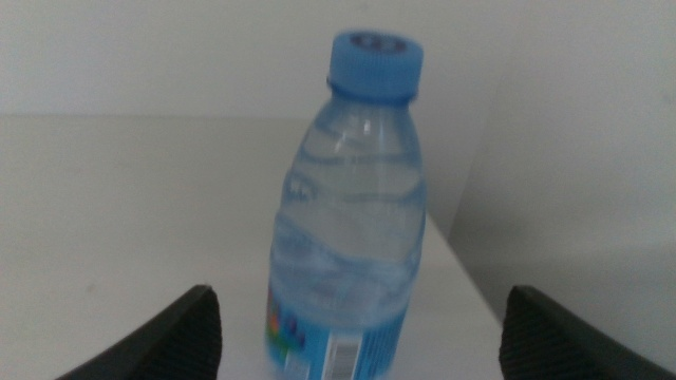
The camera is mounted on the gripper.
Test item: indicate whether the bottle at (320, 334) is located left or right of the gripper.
left
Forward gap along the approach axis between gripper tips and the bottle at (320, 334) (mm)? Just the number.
61
